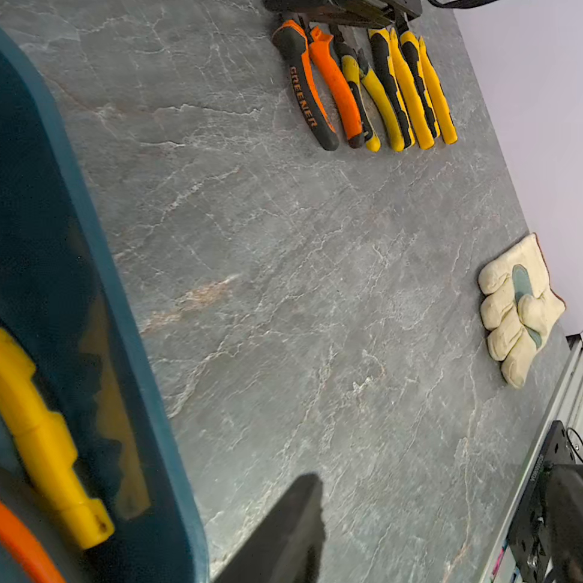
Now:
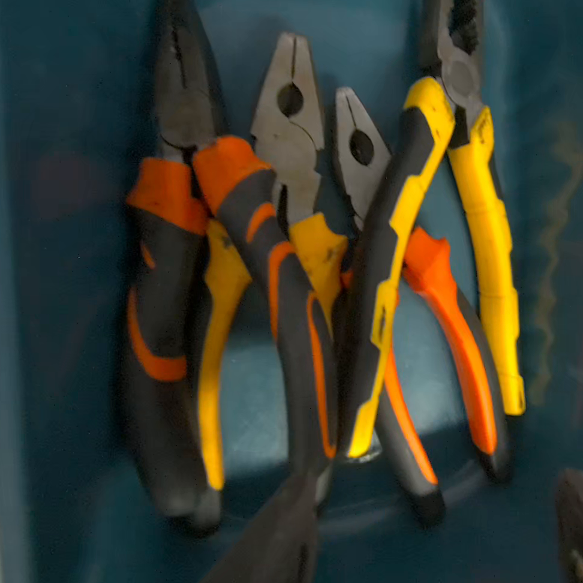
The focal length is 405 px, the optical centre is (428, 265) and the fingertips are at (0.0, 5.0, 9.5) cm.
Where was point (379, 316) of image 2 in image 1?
out of view
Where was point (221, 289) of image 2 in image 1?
out of view
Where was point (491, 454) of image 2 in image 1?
out of view
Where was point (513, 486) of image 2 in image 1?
out of view
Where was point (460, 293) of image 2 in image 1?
out of view
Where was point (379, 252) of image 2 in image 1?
out of view
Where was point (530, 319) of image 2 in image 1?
[91, 433]
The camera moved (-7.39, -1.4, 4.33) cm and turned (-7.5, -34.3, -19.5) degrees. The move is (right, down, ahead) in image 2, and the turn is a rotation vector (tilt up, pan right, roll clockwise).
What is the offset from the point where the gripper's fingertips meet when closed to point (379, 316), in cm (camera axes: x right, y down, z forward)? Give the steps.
In image 1: out of view, so can't triangulate
Depth ≈ 13.0 cm
Right of the camera = (x - centre x) × depth / focal length = (379 - 428) × 13.0 / 405 = -1.6 cm
Down from the camera = (y - centre y) × depth / focal length = (316 - 265) × 13.0 / 405 = 1.6 cm
From the fingertips = (right, down, depth) - fingertips = (-1.6, 1.6, 13.0) - (0.0, 5.0, 9.5) = (-1.6, -3.4, 3.5) cm
Between the fingers? no
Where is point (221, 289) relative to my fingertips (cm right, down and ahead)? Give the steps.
In image 1: out of view, so can't triangulate
Depth ≈ 12.8 cm
Right of the camera = (x - centre x) × depth / focal length = (221 - 428) × 12.8 / 405 = -6.5 cm
Down from the camera = (y - centre y) × depth / focal length = (289 - 265) × 12.8 / 405 = 0.8 cm
From the fingertips = (right, down, depth) - fingertips = (-6.5, 0.8, 12.8) - (0.0, 5.0, 9.5) = (-6.5, -4.2, 3.3) cm
Between the fingers? no
